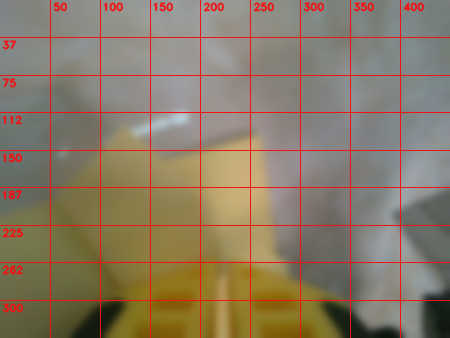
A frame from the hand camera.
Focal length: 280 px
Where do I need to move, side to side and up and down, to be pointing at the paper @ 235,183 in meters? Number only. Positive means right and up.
0.005, 0.024
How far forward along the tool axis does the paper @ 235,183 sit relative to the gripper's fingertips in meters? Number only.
0.018
